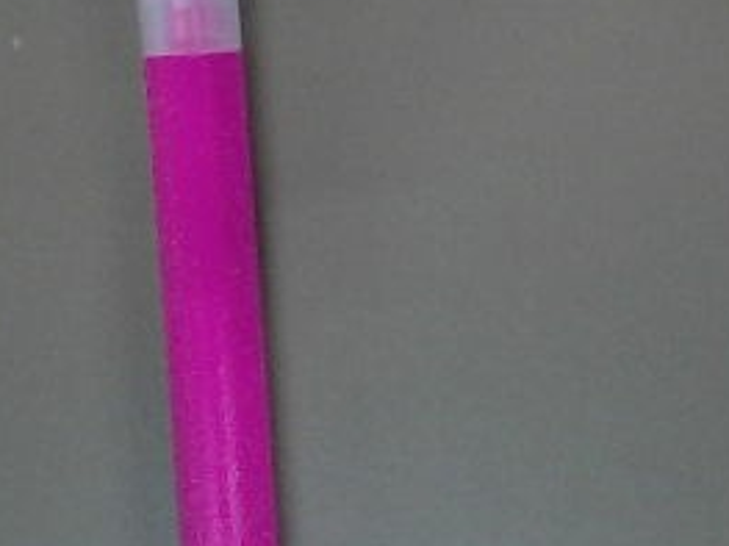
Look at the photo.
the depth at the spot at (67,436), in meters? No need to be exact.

approx. 0.21 meters

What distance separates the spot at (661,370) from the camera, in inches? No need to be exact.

approx. 8 inches

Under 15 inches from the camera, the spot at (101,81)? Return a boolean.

true

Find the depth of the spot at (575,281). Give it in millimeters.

approx. 203 millimeters

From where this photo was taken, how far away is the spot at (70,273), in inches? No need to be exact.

approx. 8 inches

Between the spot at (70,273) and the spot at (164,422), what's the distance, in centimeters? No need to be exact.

approx. 3 centimeters

